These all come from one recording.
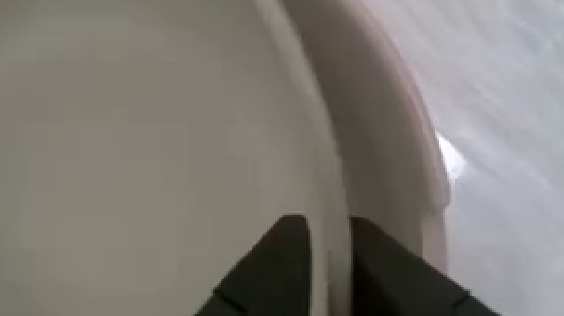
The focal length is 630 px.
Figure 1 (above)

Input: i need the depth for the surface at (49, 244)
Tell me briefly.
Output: Looks like 149mm.
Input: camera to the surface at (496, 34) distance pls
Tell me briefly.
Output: About 260mm.
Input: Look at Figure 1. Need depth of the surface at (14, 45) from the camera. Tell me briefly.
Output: 146mm or so.
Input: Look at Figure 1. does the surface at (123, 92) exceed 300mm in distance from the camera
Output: No
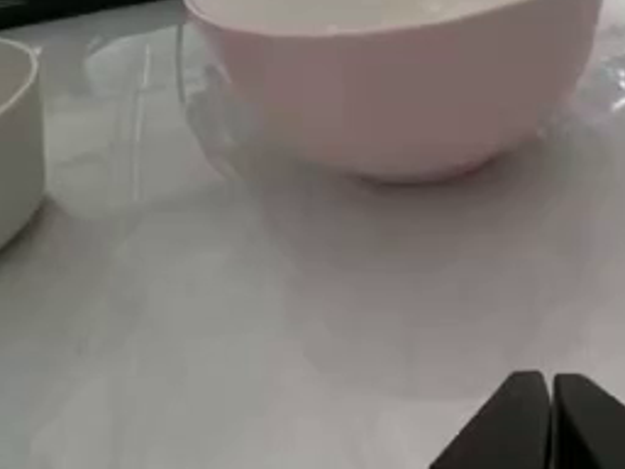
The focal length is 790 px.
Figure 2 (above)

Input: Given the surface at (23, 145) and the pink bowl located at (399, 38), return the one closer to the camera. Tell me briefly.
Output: Going with the pink bowl located at (399, 38).
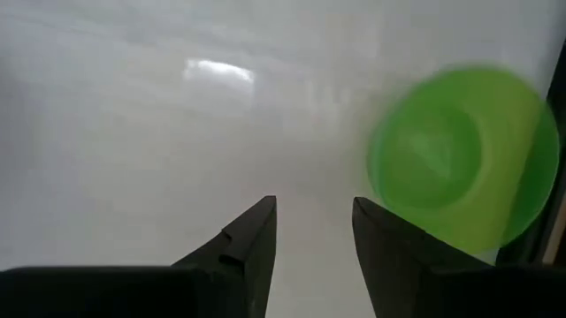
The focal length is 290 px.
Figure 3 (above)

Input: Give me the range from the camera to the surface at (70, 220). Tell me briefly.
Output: The surface at (70, 220) sits about 221mm away.
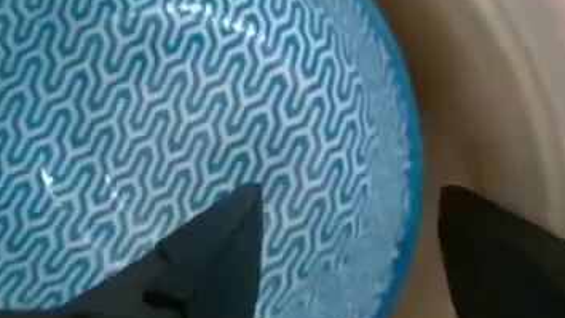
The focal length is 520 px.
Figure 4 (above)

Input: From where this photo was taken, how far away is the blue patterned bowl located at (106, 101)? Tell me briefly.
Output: About 114mm.
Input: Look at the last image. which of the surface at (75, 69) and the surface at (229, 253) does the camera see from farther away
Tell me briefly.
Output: That's the surface at (75, 69).
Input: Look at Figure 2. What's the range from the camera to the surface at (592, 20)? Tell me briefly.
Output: Roughly 331mm.
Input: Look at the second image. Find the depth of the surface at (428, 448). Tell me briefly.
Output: The surface at (428, 448) sits about 252mm away.
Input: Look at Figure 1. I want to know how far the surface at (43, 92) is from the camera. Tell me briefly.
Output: Depth: 145mm.
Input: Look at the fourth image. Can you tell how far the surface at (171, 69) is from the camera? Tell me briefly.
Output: Its depth is about 112mm.
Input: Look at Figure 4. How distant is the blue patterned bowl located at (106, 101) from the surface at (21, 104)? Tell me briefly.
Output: Around 18mm.
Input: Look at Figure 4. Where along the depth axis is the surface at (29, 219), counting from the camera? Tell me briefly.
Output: Around 116mm.
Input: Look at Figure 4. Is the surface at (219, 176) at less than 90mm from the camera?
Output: No
